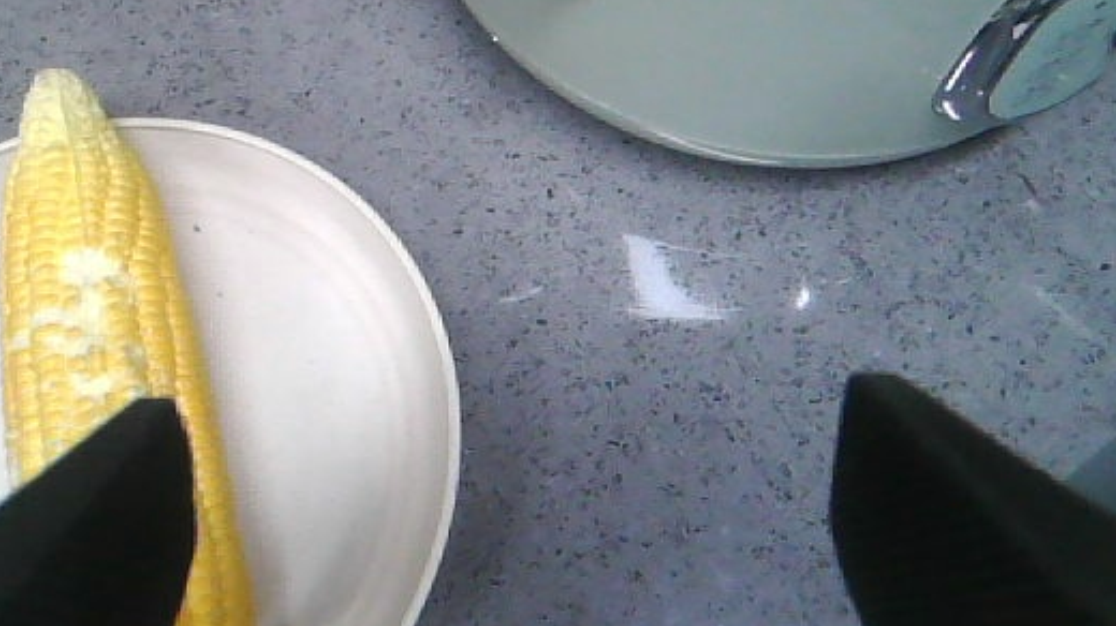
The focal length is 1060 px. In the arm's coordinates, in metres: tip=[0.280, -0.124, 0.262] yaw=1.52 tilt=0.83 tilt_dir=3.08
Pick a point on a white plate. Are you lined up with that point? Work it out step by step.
White plate: at (325, 339)
Where the gripper would land if it went straight down: (485, 596)
Offset right in the picture ≈ -0.049 m
Offset up in the picture ≈ 0.071 m
Picture right, in the arm's axes = (cos(yaw), sin(yaw)) = (cos(1.52), sin(1.52)) = (0.051, 0.999)
Picture up, in the arm's axes = (-sin(yaw), cos(yaw)) = (-0.999, 0.051)
Move = offset right × picture right + offset up × picture up = -0.049 × (0.051, 0.999) + 0.071 × (-0.999, 0.051) = (-0.073, -0.045) m
Goal = tip + move = (0.280, -0.124) + (-0.073, -0.045) = (0.207, -0.169) m
Distance to move = √((-0.073)² + (-0.045)²) = 0.086 m
Lined up (within 0.02 m)? 0.086 ≥ 0.02, so no
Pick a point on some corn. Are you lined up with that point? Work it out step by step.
Corn: at (99, 335)
Where the gripper would land if it went straight down: (485, 596)
Offset right in the picture ≈ -0.100 m
Offset up in the picture ≈ 0.058 m
Picture right, in the arm's axes = (cos(yaw), sin(yaw)) = (cos(1.52), sin(1.52)) = (0.051, 0.999)
Picture up, in the arm's axes = (-sin(yaw), cos(yaw)) = (-0.999, 0.051)
Move = offset right × picture right + offset up × picture up = -0.100 × (0.051, 0.999) + 0.058 × (-0.999, 0.051) = (-0.063, -0.097) m
Goal = tip + move = (0.280, -0.124) + (-0.063, -0.097) = (0.217, -0.221) m
Distance to move = √((-0.063)² + (-0.097)²) = 0.116 m
Lined up (within 0.02 m)? 0.116 ≥ 0.02, so no
